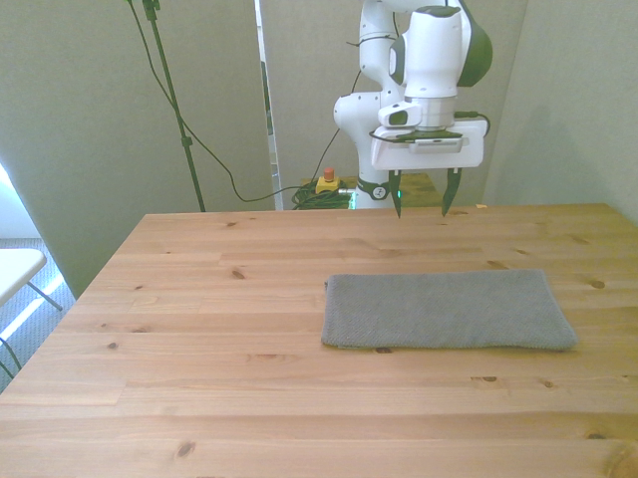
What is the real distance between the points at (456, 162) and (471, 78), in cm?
15.6
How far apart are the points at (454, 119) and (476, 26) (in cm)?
20.0
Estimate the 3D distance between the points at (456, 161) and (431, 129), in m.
0.080
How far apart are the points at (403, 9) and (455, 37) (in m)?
0.282
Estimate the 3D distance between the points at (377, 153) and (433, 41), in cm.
18.9
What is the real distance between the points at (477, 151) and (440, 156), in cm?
6.3
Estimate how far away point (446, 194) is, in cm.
71.7
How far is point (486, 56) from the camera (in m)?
0.667
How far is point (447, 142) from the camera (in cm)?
66.9
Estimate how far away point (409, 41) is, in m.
0.634
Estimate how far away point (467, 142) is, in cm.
66.8
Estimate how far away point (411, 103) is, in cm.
63.7
